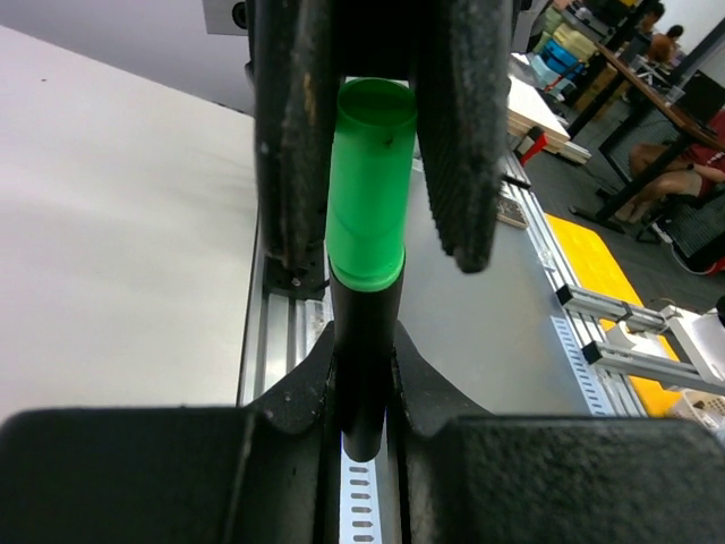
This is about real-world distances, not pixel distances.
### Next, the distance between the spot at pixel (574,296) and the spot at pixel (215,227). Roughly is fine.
573 mm.

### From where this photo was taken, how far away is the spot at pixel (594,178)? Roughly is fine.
4209 mm.

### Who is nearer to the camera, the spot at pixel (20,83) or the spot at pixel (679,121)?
The spot at pixel (20,83).

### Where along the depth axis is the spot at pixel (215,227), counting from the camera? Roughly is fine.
510 mm.

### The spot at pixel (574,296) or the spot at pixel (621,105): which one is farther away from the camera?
The spot at pixel (621,105).

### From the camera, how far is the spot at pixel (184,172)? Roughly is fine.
542 mm.

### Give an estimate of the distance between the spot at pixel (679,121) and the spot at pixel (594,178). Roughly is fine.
1373 mm.

